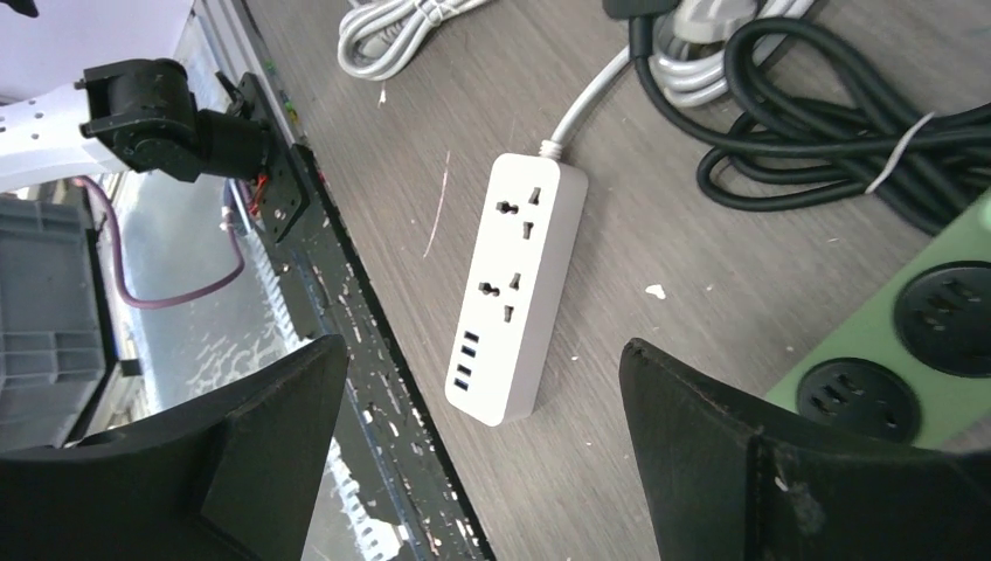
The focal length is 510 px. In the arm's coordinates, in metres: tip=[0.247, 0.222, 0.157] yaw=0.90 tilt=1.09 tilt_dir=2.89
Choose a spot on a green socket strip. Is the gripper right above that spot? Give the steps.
Green socket strip: at (923, 339)
Spot straight below the gripper: (657, 336)
Error right in the image ≈ 0.106 m
Error up in the image ≈ 0.001 m
Image right, in the arm's axes = (cos(yaw), sin(yaw)) = (cos(0.90), sin(0.90)) = (0.622, 0.783)
Image up, in the arm's axes = (-sin(yaw), cos(yaw)) = (-0.783, 0.622)
Move = error right × image right + error up × image up = 0.106 × (0.622, 0.783) + 0.001 × (-0.783, 0.622) = (0.065, 0.084) m
Target = tip + move = (0.247, 0.222) + (0.065, 0.084) = (0.312, 0.306) m
Distance to move = √(0.065² + 0.084²) = 0.106 m
Lined up (within 0.02 m)? 0.106 ≥ 0.02, so no
